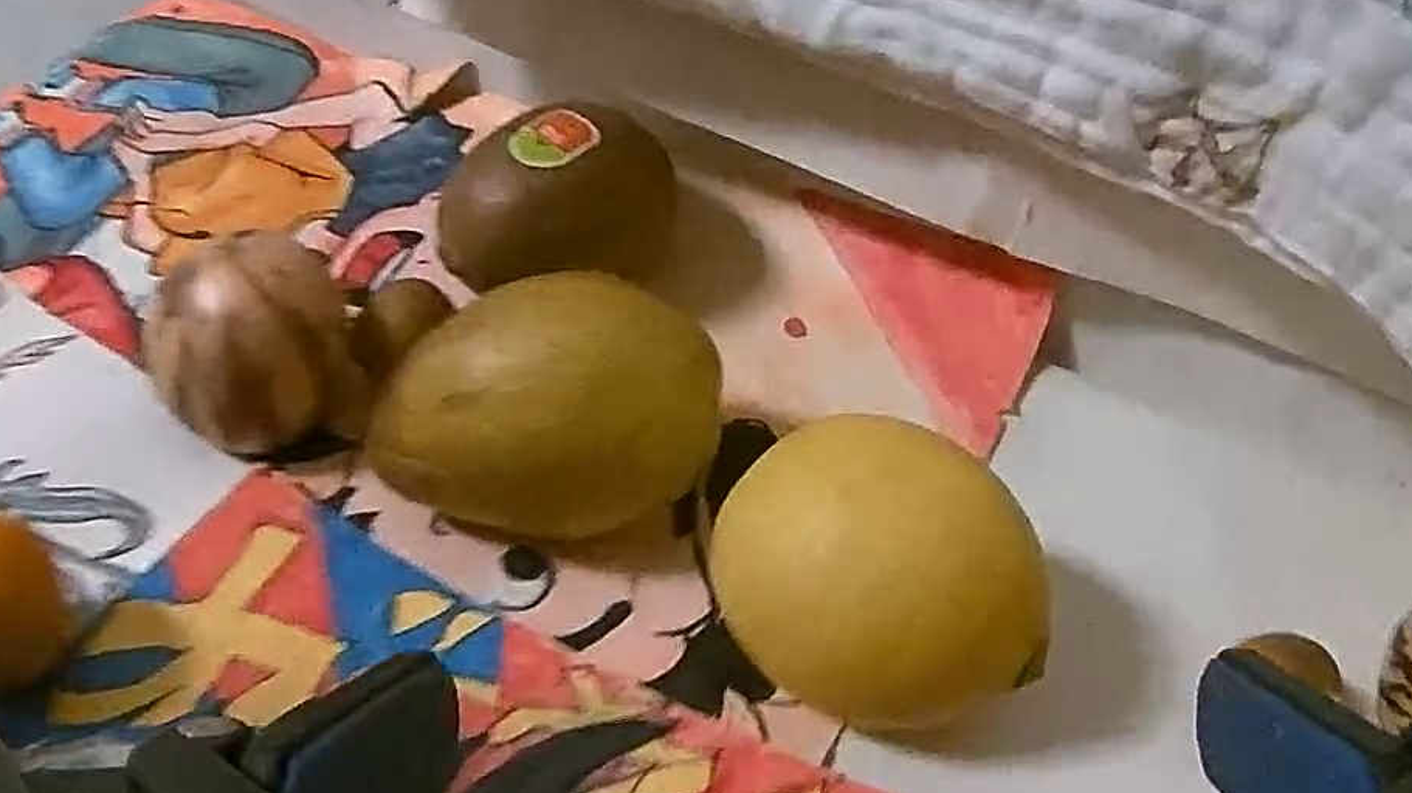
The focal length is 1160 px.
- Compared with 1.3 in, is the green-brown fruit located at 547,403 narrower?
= no
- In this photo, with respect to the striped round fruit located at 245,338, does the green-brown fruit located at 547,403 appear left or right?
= right
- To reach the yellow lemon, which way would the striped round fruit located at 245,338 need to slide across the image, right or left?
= right
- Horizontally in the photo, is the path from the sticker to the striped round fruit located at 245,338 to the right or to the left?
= left
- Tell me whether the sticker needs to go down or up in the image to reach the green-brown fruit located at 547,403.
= down
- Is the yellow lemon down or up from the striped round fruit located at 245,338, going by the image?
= down
